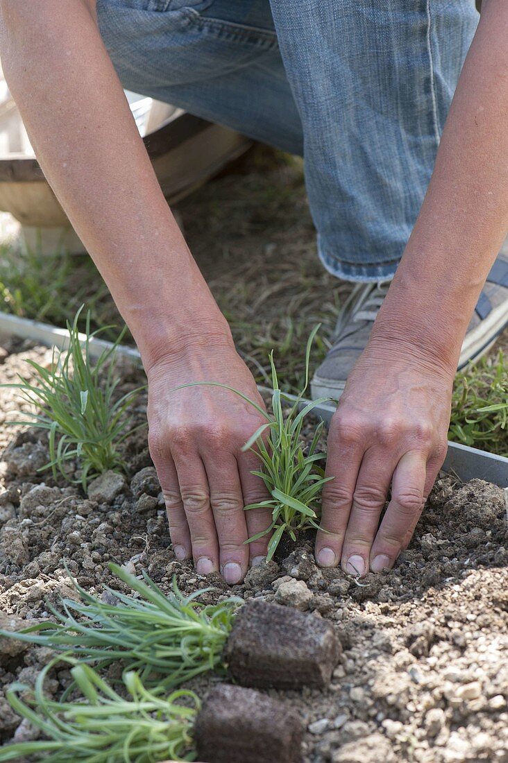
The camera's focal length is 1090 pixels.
In the real world, how wide is the compressed soil cube @ (280,648), in centimetres? Digits only. 5.1
Compute the depth of the grass-like plant @ (287,458) in camera coordinates. Give it in centimetres. Digits only. 79.6
